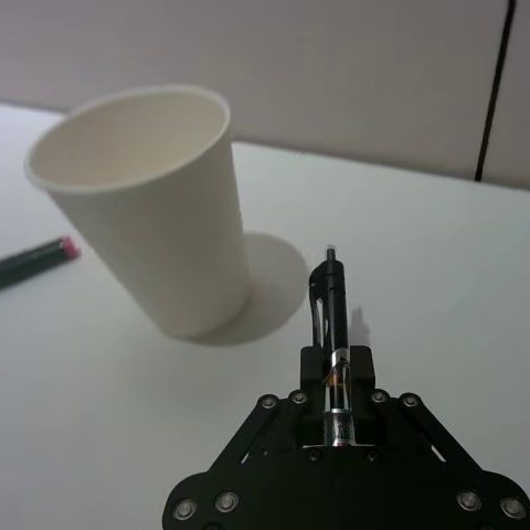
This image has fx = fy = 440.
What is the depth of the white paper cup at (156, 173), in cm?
22.6
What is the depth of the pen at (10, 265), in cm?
30.5
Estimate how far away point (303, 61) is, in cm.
32.3
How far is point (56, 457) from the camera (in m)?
0.207
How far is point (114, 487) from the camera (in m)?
0.195
